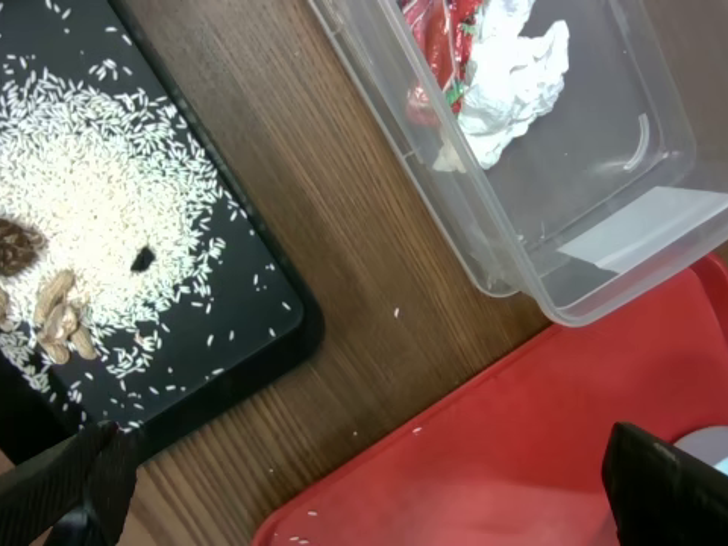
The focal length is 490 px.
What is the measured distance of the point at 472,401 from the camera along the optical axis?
0.355 meters

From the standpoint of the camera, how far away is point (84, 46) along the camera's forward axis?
0.273 meters

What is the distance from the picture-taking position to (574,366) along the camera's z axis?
0.365m

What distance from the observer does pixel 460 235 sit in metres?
0.329

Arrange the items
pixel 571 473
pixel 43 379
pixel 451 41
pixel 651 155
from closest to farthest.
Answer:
pixel 451 41
pixel 43 379
pixel 651 155
pixel 571 473

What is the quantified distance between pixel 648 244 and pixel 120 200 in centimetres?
29.8

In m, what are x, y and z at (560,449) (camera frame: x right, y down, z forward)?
(0.151, 0.136, 0.375)

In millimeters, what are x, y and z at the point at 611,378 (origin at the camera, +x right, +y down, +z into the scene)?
(190, 81, 373)

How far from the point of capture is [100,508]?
0.085m

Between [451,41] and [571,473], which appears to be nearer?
[451,41]

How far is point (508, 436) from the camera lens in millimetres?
365

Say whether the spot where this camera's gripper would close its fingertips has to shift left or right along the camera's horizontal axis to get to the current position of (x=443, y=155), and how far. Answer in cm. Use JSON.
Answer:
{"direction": "right", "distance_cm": 4.9}

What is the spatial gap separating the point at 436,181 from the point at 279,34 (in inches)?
5.08

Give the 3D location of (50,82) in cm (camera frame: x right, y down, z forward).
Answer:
(-17.4, -10.6, 27.3)

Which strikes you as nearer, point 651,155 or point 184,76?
point 184,76

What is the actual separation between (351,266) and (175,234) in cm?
11.0

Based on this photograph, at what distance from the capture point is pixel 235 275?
0.307m

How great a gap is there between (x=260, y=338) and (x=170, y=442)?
3.44 inches

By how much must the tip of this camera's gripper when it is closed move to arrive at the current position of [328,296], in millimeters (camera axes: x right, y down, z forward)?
(-23, -19, 228)

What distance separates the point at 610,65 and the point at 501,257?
0.151m

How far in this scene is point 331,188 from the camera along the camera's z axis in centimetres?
31.1

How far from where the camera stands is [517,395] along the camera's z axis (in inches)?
14.19

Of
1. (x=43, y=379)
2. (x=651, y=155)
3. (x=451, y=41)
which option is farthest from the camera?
(x=651, y=155)

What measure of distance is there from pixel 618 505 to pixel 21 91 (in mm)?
330

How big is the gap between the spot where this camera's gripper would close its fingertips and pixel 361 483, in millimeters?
279

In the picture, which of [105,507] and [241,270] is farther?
[241,270]

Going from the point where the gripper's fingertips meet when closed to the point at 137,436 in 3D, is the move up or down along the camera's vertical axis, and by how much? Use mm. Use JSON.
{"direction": "down", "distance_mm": 70}
